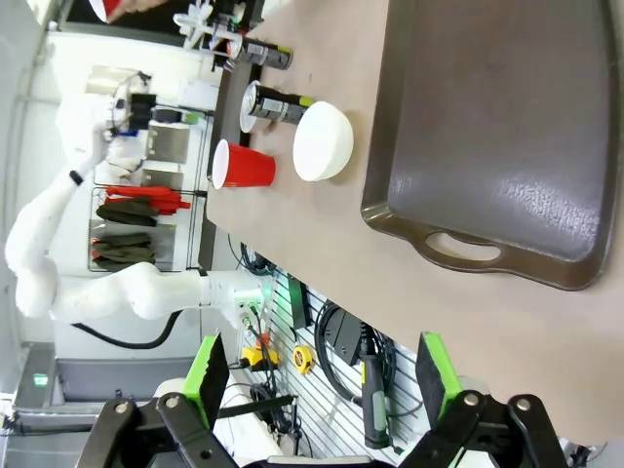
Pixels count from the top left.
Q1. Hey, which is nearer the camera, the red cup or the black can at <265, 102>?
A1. black can

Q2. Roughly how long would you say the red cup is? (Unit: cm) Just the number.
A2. 13.0

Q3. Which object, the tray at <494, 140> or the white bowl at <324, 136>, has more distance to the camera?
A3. white bowl

